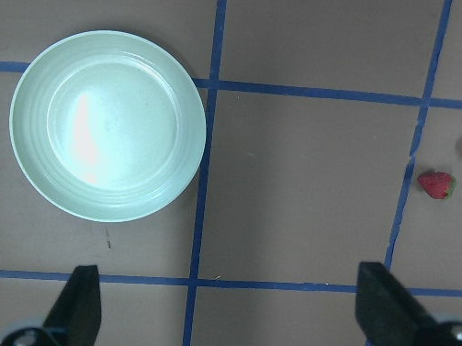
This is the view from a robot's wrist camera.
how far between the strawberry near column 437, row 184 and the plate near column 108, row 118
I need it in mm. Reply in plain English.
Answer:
The strawberry near column 437, row 184 and the plate near column 108, row 118 sit about 371 millimeters from each other.
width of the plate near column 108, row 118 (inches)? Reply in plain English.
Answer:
Side to side, the width of the plate near column 108, row 118 is about 7.7 inches.
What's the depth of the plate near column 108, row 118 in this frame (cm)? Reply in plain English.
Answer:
The distance between the lens and the plate near column 108, row 118 is 45.6 centimeters.
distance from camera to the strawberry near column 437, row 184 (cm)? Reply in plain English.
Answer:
The camera sees the strawberry near column 437, row 184 at a depth of 48.1 centimeters.
